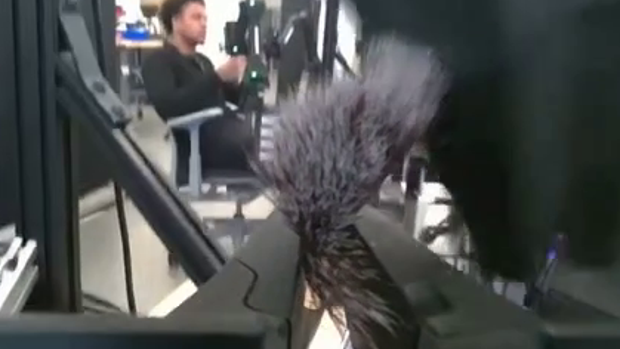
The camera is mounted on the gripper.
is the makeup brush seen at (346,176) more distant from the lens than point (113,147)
No
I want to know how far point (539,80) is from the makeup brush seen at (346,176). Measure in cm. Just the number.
3.8
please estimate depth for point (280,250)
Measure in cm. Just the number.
7.7
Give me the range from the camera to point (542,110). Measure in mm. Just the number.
87
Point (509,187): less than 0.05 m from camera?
No
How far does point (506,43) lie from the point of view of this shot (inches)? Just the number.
3.3
